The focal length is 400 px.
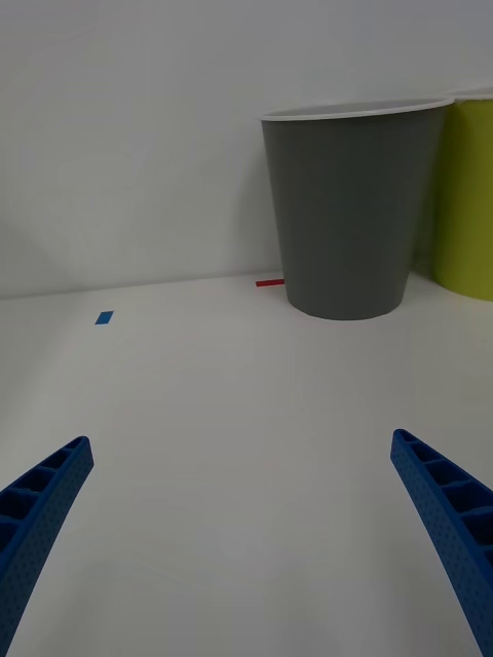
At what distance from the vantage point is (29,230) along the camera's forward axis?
1.975 feet

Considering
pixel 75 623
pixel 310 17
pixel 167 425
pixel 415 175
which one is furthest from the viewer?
pixel 310 17

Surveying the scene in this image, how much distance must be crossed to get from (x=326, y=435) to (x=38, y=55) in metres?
0.558

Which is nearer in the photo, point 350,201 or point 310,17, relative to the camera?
point 350,201

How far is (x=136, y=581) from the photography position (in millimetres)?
245

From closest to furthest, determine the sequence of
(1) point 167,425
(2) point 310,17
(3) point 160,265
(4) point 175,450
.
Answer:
1. (4) point 175,450
2. (1) point 167,425
3. (2) point 310,17
4. (3) point 160,265

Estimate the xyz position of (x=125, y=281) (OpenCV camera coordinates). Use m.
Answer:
(-0.192, -0.079, 0.649)

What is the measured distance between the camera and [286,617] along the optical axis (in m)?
0.221

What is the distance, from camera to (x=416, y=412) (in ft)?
1.149

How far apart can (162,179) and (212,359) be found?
11.30 inches

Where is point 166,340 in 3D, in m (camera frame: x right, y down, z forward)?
(-0.096, 0.012, 0.496)

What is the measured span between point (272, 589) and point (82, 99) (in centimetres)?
57.9

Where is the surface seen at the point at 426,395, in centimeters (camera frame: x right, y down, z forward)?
(16.6, 6.0, 36.8)

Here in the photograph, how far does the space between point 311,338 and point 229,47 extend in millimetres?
373

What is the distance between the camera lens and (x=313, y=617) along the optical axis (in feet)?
0.722

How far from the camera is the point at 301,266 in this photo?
48.7cm

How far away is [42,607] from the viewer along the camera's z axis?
235 millimetres

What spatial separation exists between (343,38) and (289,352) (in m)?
0.397

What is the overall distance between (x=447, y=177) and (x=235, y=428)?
1.283ft

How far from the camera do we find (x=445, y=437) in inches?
12.68

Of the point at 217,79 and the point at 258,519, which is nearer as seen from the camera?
the point at 258,519

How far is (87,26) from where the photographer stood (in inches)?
18.87

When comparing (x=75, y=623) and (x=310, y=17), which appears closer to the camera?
(x=75, y=623)
